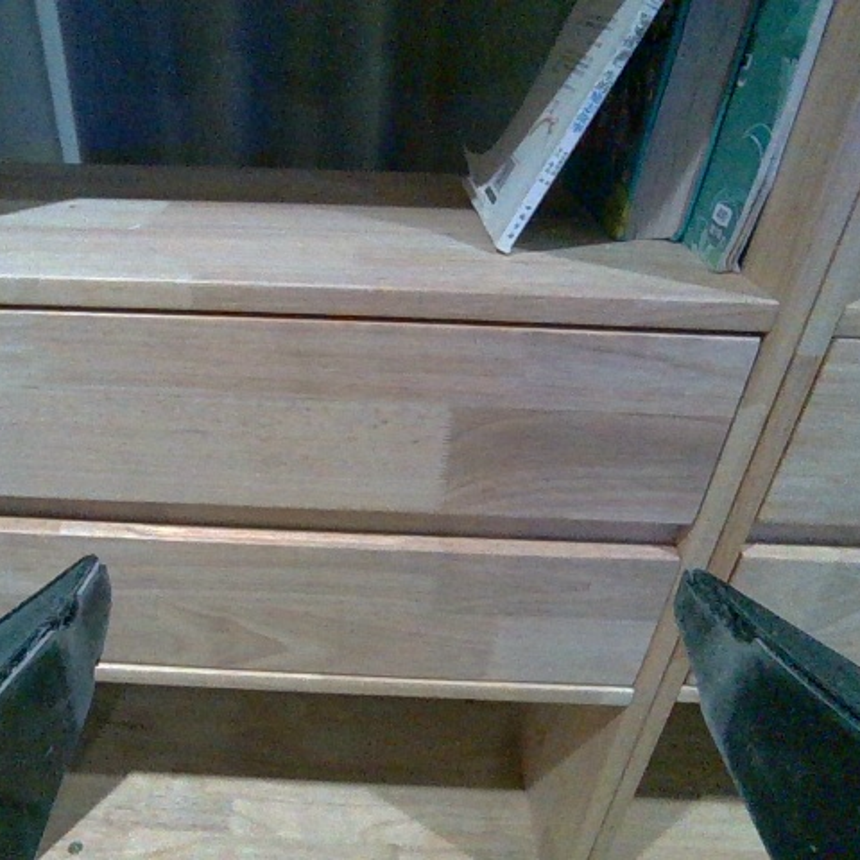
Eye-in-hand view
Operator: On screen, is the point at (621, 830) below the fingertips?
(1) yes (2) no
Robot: 1
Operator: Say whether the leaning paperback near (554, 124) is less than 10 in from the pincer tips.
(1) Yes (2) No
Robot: 2
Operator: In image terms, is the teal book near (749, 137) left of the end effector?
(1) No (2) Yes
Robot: 1
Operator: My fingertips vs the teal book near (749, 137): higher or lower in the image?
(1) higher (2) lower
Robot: 2
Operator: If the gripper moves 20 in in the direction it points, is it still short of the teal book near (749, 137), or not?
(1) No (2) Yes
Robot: 1
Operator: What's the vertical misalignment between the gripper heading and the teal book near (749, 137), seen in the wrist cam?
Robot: 0.7 in up
